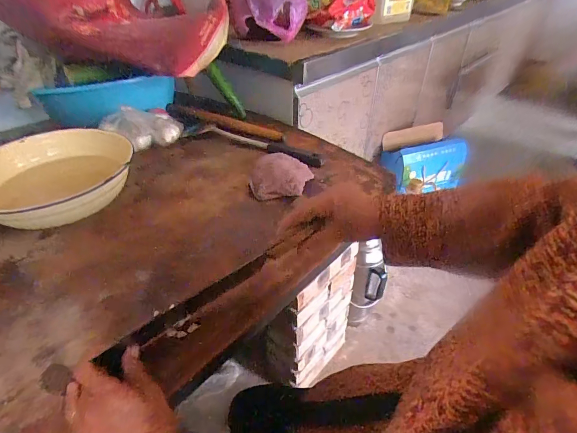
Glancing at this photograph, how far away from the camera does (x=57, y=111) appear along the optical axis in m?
0.782

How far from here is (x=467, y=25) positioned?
1385 mm

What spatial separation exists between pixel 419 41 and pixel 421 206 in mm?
999

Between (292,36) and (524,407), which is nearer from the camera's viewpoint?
(524,407)

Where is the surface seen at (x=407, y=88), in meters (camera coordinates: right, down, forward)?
(0.446, -0.482, 1.304)

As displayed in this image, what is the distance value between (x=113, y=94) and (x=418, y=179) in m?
1.025

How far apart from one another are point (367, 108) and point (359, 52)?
235mm

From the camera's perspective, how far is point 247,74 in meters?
0.843

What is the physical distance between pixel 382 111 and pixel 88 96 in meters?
0.917

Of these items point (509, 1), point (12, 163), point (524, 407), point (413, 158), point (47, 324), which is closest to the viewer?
point (524, 407)

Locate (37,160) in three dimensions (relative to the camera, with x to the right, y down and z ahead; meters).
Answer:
(-0.432, -0.096, 0.599)

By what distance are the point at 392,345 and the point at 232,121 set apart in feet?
2.738

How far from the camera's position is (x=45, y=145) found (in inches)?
23.78

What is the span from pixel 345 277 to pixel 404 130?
759mm

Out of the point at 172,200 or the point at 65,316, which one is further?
the point at 172,200

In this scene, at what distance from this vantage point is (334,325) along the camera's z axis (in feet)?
3.134

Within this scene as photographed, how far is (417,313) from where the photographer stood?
114.6cm

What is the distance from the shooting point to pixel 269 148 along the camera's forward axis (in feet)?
2.355

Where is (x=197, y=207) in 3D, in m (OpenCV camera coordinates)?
(-0.156, -0.015, 0.597)

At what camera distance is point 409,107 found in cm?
140.1

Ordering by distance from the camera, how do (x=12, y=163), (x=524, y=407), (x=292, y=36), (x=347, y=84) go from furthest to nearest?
(x=347, y=84), (x=292, y=36), (x=12, y=163), (x=524, y=407)

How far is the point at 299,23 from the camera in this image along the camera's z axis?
88.7 cm

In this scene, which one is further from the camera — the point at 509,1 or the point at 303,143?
the point at 509,1
